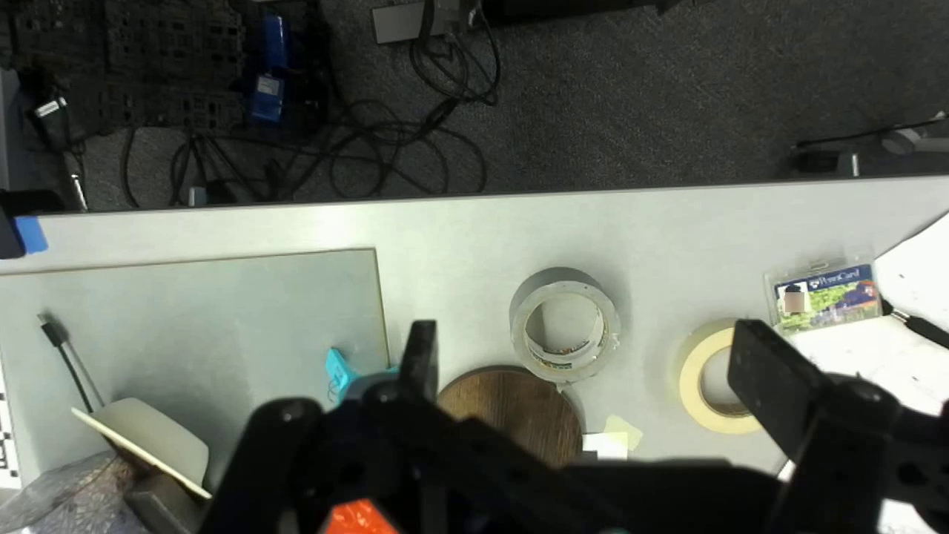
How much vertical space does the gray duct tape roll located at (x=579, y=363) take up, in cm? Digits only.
5.1
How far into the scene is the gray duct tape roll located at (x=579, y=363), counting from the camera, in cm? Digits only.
53.6
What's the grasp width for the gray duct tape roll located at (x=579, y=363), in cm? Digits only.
10.1
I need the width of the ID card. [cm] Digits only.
5.4
